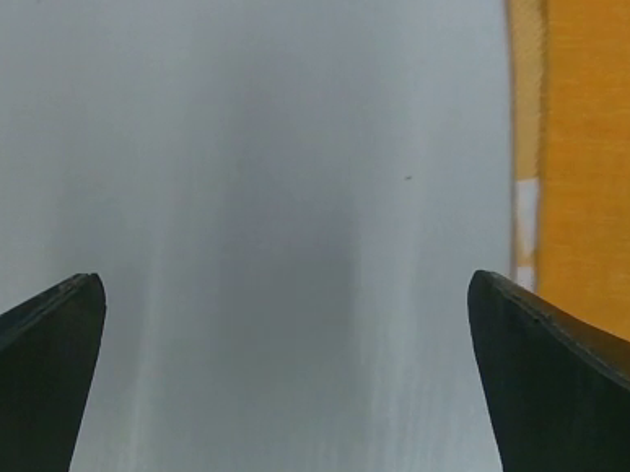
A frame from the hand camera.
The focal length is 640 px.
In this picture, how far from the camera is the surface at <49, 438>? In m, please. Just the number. 0.117
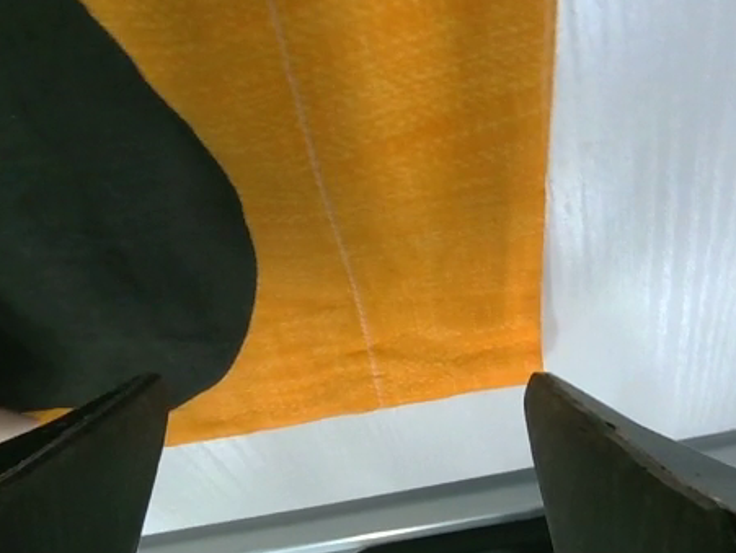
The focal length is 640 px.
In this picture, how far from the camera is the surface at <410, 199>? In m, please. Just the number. 0.137
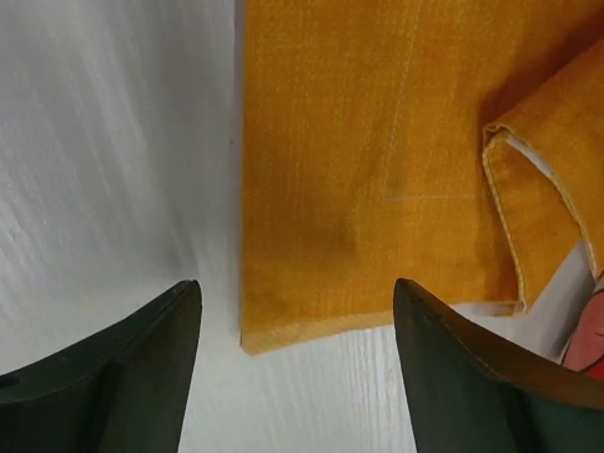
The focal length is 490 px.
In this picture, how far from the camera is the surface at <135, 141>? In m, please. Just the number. 0.131
